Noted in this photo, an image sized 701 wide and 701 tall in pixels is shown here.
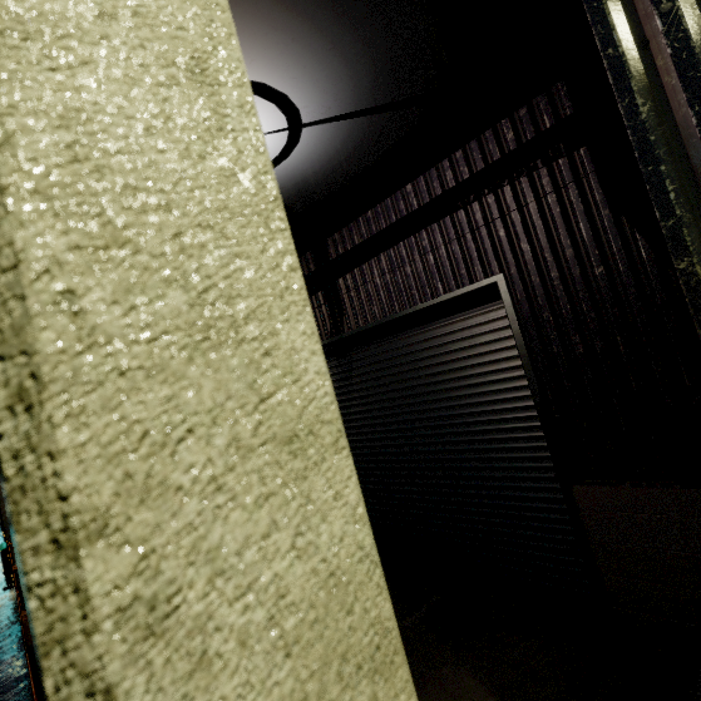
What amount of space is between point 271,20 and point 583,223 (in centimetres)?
286

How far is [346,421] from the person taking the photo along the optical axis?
6430 mm

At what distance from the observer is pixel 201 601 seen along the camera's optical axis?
0.82 ft

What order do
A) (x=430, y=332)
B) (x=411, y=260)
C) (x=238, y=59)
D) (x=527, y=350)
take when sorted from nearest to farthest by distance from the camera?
(x=238, y=59), (x=527, y=350), (x=411, y=260), (x=430, y=332)

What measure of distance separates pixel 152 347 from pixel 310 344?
0.13 m

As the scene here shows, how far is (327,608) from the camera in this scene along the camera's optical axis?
310mm

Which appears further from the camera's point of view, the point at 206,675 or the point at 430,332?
the point at 430,332

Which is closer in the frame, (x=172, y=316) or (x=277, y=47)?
(x=172, y=316)

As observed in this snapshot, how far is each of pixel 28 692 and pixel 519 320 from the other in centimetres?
869

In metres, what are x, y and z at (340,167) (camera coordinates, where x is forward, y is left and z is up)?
(3.76, 0.10, 1.74)

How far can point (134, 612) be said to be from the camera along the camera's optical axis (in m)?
0.23

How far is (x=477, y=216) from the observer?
4104mm

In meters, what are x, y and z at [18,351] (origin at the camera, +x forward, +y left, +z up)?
(0.22, 0.19, 0.00)

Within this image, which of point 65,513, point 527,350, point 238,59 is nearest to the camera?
point 65,513

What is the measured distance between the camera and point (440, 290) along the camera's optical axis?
4.53 meters

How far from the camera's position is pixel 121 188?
0.27 meters

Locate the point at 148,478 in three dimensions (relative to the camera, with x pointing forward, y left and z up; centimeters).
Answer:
(25, 13, -8)

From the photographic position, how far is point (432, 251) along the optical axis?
14.9ft

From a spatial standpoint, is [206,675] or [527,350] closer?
[206,675]

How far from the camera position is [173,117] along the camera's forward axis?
31cm

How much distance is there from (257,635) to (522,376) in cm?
450

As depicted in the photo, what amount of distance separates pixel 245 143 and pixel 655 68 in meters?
1.85

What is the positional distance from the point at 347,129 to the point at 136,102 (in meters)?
3.32
